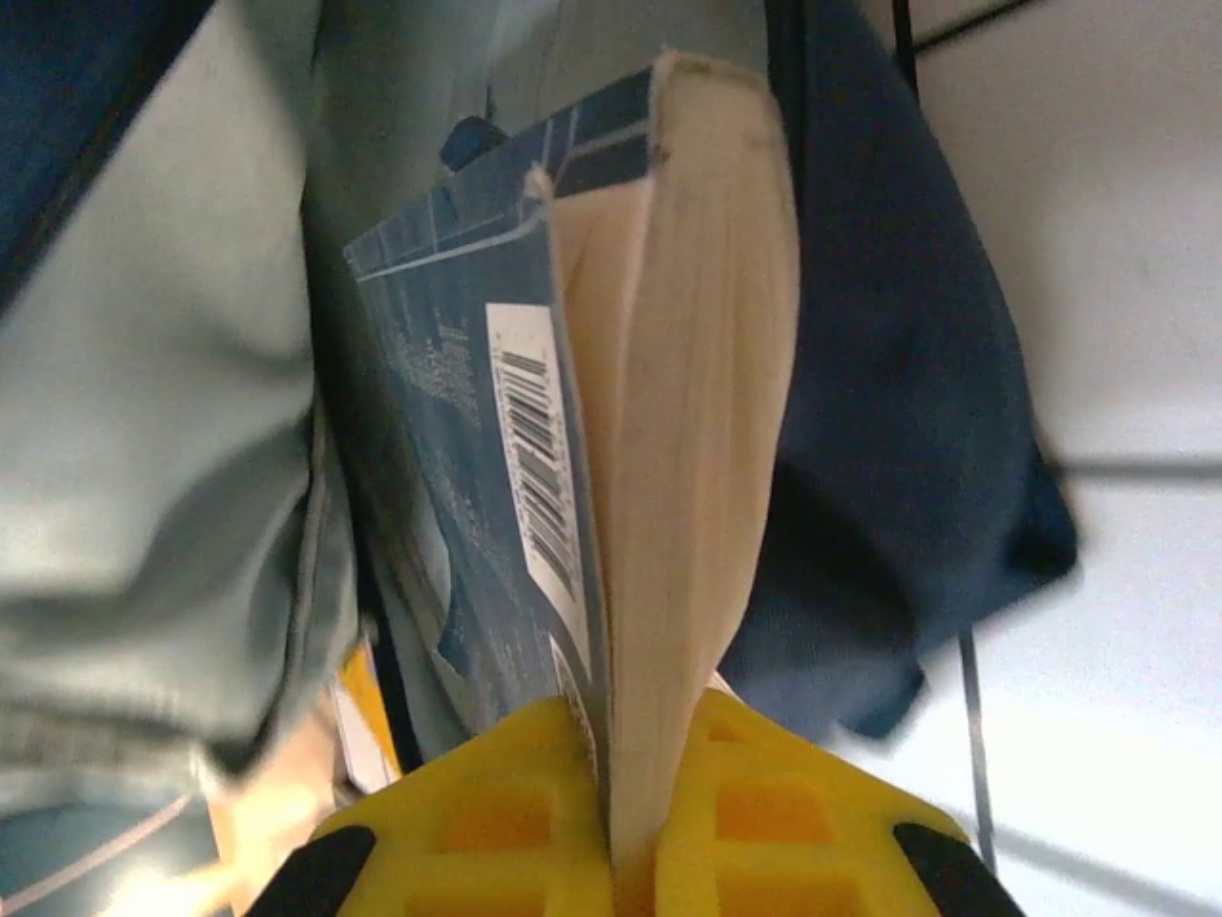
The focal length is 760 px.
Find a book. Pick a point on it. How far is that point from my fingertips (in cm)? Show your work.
Where the fingertips would meet: at (627, 745), depth ≈ 9.3 cm
Book: at (579, 316), depth ≈ 5.7 cm
Ahead = object depth − fingertip depth = 5.7 − 9.3 = -3.6 cm
Right of the fingertips ≈ -0.4 cm
Down from the fingertips ≈ -4.6 cm
Distance = √(ahead² + right² + down²) = √((-3.6)² + (-0.4)² + (-4.6)²) = 5.9 cm
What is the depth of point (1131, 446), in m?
0.156
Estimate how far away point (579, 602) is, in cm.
6.8
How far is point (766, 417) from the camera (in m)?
0.065
